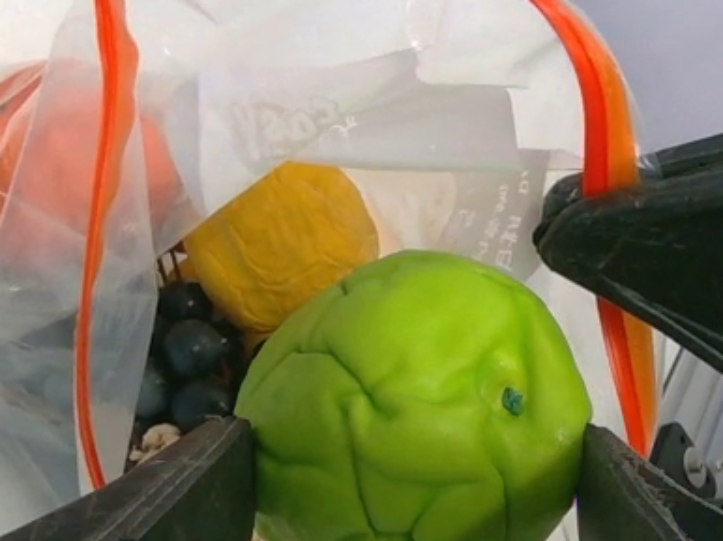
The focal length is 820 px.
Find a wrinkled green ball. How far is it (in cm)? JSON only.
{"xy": [414, 397], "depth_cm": 12.7}
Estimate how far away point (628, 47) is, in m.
0.62
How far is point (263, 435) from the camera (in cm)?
14.0
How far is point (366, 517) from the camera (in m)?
0.13
